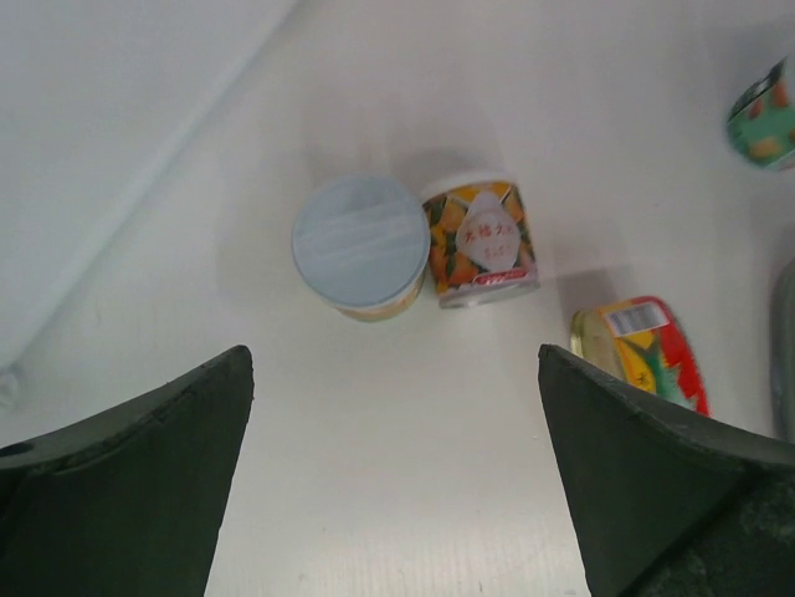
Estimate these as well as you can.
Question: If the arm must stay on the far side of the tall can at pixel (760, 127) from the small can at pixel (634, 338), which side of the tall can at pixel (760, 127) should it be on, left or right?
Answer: Right.

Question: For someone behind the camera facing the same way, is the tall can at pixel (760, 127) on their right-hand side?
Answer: Yes.

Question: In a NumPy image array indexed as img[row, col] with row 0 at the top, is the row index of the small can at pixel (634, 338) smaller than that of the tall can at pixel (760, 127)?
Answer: No.

